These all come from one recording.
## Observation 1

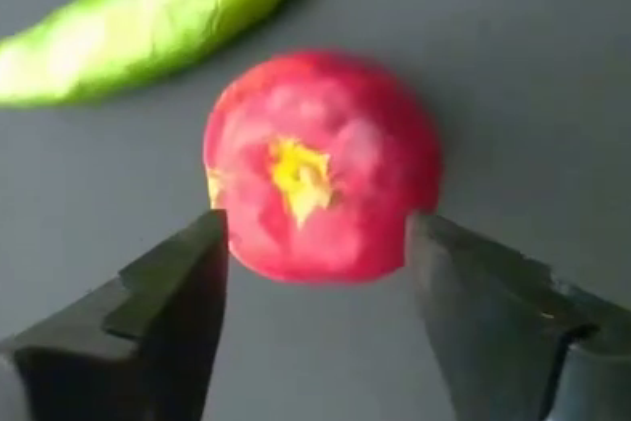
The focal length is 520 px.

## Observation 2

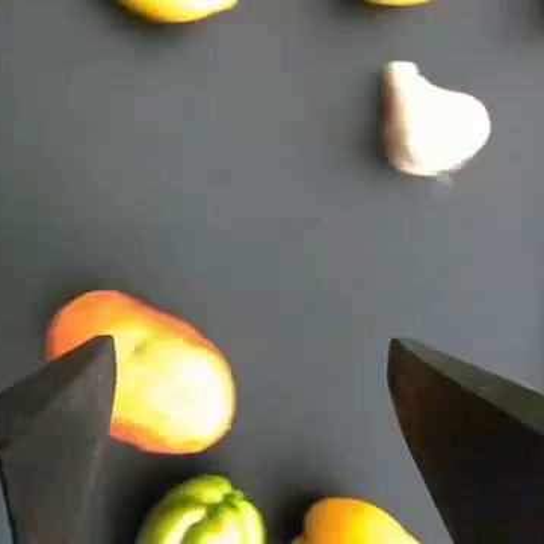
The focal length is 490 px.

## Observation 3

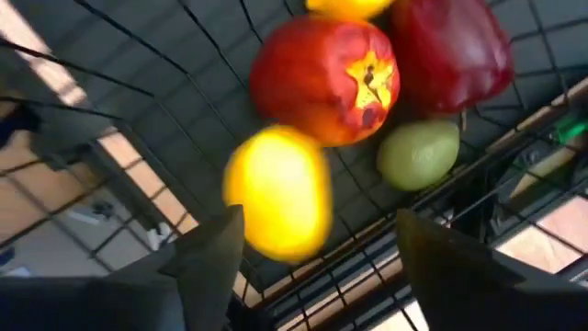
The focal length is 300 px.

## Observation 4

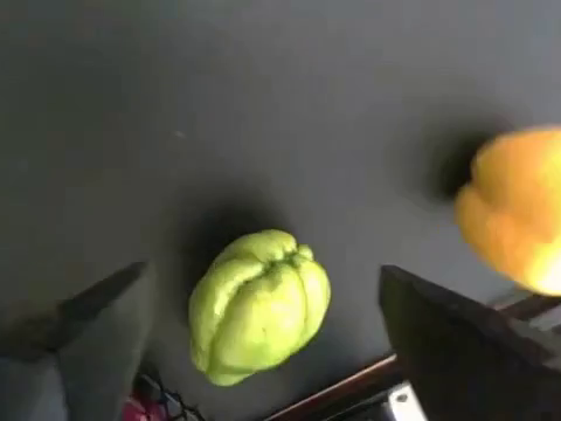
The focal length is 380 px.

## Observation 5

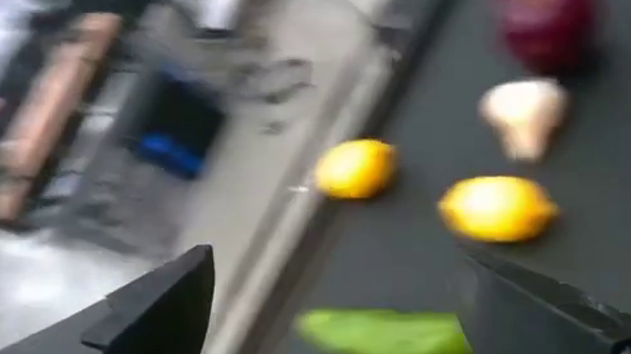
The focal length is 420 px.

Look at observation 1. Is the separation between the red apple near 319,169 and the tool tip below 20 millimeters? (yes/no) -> no
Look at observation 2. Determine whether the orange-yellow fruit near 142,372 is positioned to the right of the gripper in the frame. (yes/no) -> no
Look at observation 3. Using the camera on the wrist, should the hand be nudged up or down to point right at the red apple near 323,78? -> up
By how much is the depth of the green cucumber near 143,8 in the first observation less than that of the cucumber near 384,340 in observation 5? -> 138 millimeters
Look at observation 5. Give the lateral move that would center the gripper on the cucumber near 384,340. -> right by 63 millimeters
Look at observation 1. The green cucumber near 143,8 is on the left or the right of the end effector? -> left
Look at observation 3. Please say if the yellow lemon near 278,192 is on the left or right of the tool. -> left
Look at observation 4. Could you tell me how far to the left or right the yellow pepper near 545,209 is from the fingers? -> right by 126 millimeters
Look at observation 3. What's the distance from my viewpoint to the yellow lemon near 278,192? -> 144 millimeters
